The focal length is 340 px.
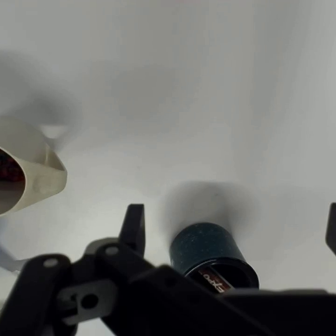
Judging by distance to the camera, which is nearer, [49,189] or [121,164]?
[49,189]

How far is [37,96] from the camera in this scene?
390 mm

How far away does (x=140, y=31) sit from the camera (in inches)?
14.84

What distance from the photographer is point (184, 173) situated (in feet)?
1.463

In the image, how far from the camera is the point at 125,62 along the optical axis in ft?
1.272

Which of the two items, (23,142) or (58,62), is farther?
(58,62)

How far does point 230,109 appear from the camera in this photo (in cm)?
42.2

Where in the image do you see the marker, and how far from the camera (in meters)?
(215, 279), 0.427 meters

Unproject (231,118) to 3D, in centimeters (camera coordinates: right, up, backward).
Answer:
(7.9, 6.2, -42.6)

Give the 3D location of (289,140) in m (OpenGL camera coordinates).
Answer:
(0.159, 0.036, -0.447)

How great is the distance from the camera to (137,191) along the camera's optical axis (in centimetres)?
44.6

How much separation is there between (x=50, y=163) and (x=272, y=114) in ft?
0.897

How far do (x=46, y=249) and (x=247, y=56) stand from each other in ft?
1.165

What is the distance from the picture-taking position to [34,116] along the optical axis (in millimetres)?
398

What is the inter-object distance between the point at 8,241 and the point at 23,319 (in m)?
0.406

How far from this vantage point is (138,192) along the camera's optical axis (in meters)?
0.448

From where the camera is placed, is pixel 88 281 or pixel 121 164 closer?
pixel 88 281

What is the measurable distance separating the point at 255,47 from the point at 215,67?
5.2 cm
